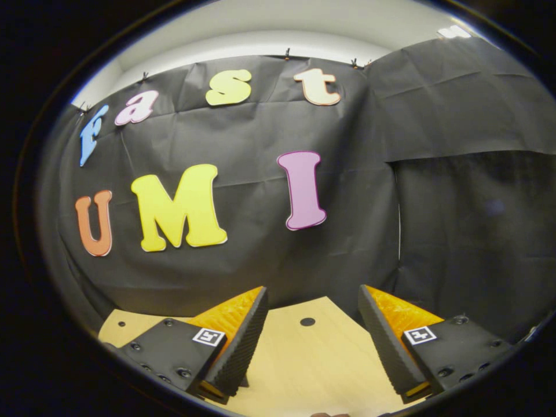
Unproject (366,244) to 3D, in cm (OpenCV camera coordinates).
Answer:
(45.7, 21.3, 87.3)

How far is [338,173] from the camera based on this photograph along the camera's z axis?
0.849 m

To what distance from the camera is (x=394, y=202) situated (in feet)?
2.961

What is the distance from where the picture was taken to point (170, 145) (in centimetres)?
66.6

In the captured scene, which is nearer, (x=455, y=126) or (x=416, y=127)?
(x=455, y=126)

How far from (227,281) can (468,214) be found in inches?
43.98

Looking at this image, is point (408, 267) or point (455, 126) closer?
point (455, 126)

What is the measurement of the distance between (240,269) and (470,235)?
3.409 ft

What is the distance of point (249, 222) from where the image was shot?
2.434ft

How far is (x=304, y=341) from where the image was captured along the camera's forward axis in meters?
0.467

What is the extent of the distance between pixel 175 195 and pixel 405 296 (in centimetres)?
136.9

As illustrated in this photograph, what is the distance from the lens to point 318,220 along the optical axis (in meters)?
0.801

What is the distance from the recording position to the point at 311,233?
809 mm

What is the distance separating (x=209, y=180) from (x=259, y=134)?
0.311 m

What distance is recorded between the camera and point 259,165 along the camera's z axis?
75.6 cm

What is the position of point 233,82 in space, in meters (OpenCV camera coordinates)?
(-0.270, -0.729, 0.737)

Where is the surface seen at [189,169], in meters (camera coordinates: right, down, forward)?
(-0.369, -0.178, 0.687)

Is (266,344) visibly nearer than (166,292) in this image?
Yes

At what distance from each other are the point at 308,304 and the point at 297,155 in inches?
30.28

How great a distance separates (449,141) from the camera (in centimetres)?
51.9

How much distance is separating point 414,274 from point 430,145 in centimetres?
81.2
